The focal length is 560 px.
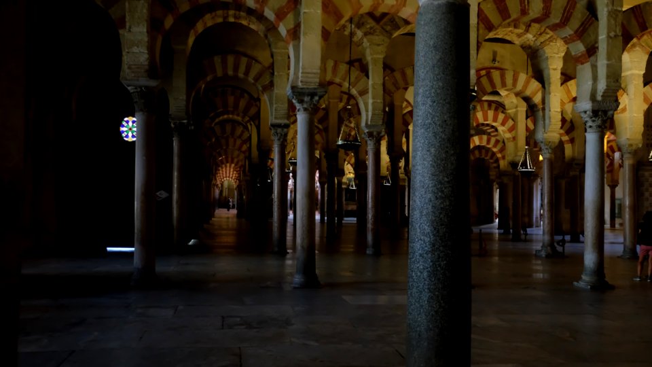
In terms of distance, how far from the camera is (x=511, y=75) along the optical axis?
1130 centimetres

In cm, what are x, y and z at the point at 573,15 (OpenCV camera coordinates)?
(304, -206, 690)

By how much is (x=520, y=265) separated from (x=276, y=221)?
383 cm

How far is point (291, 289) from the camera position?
5.73m

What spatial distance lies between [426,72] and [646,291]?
5210 millimetres

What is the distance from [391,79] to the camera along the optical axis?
11336mm

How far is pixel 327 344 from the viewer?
356 centimetres

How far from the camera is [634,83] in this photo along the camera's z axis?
9492 millimetres

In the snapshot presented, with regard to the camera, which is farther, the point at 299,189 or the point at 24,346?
the point at 299,189

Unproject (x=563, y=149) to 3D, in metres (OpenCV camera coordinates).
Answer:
(7.66, -1.11, 18.12)

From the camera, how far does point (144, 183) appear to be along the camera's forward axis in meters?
6.00

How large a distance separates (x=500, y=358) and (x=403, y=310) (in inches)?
56.6

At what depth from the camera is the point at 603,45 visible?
6438mm

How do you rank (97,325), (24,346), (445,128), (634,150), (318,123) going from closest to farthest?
(445,128), (24,346), (97,325), (634,150), (318,123)

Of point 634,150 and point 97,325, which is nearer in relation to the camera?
point 97,325

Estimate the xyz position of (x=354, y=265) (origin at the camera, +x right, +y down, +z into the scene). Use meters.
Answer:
(0.40, 1.15, 7.90)

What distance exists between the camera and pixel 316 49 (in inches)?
238

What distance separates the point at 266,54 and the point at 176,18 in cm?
448

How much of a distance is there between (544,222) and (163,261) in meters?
6.39

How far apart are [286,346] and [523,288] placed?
3535mm

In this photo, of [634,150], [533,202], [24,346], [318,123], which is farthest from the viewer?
[533,202]

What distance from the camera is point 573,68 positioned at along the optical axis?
11398 mm

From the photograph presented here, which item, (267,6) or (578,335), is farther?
(267,6)
